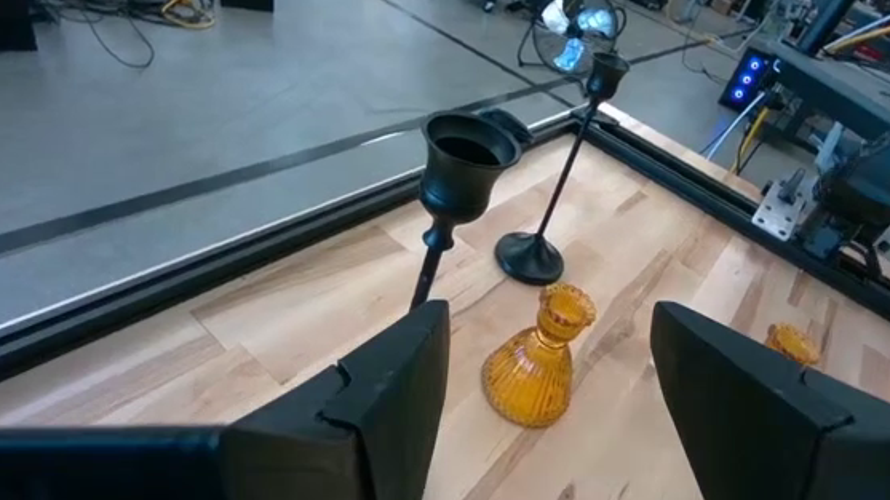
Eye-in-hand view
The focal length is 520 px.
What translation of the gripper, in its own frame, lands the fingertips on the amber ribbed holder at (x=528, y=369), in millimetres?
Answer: 4 millimetres right / 157 millimetres down / 208 millimetres forward
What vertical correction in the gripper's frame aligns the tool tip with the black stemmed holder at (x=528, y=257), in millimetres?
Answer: 134 millimetres down
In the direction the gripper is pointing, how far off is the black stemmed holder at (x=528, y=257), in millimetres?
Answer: 352 millimetres
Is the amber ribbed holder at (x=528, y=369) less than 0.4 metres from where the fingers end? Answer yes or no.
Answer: Yes
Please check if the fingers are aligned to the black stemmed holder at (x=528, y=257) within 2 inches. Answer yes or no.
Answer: No
